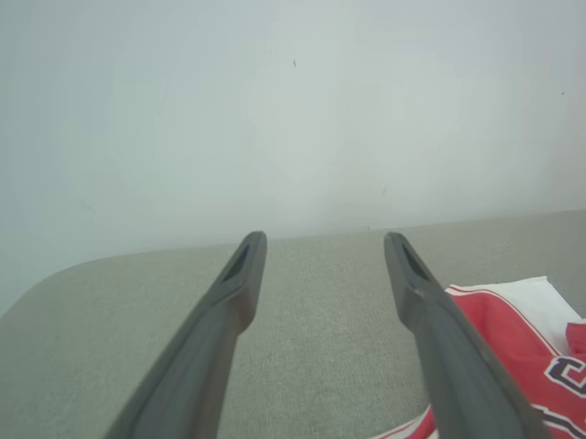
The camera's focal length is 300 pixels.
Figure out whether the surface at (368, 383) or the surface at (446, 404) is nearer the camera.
The surface at (446, 404) is closer to the camera.
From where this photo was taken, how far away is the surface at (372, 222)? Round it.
It's about 26 inches away.
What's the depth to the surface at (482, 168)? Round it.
Estimated at 24 inches.
